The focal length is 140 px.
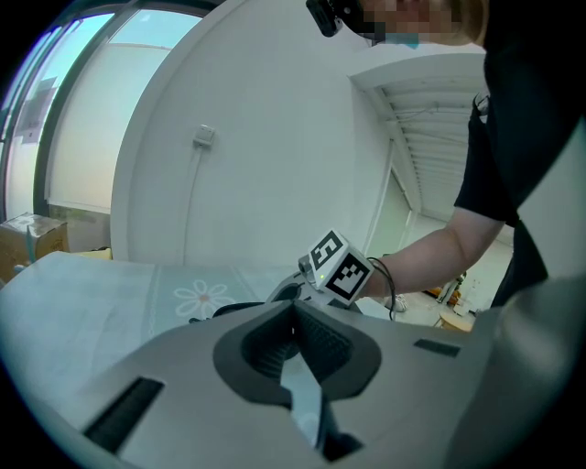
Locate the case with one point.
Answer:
[233,310]

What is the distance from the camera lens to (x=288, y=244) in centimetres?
93.6

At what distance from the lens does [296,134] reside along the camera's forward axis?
2.362ft

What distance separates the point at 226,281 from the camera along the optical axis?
394 millimetres

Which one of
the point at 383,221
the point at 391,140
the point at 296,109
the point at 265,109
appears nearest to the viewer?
the point at 265,109

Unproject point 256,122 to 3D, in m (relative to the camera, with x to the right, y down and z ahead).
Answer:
(-0.181, -0.571, 0.583)

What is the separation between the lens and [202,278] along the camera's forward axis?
1.191 ft

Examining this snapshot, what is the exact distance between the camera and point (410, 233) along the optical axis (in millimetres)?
3287

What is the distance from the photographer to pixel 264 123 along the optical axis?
0.60m

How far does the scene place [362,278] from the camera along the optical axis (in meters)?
0.17

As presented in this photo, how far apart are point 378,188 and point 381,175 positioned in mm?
166

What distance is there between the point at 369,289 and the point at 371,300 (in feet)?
1.33

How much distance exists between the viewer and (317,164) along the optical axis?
2.866 ft

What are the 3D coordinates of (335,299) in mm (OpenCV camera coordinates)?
(56, 85, 166)

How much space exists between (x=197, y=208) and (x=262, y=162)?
0.40 metres

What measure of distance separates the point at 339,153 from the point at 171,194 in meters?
1.11

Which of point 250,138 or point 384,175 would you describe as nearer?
point 250,138

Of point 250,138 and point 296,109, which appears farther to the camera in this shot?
point 296,109
